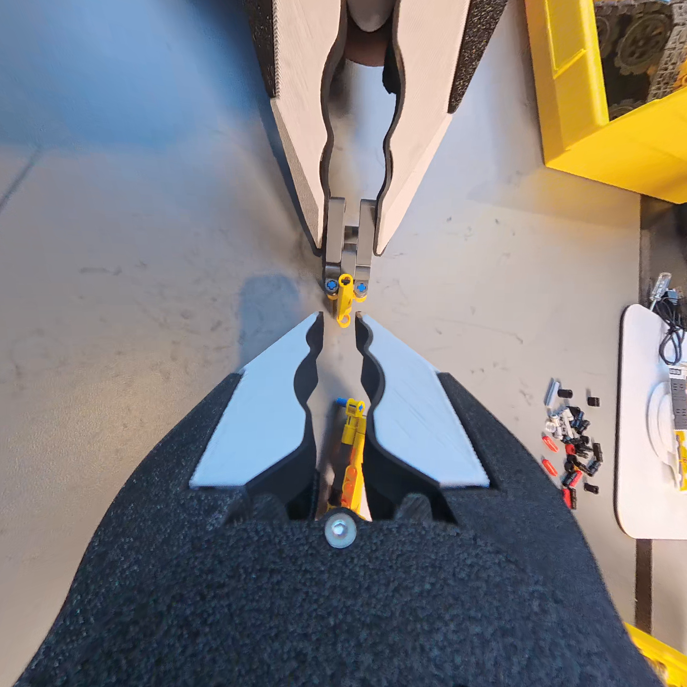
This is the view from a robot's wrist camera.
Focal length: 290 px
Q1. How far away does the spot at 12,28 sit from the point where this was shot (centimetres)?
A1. ~12.4 cm

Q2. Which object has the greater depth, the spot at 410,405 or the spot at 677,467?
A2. the spot at 677,467

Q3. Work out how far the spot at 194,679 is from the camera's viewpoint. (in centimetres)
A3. ~3.7 cm

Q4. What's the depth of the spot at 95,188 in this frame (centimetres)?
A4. ~13.1 cm

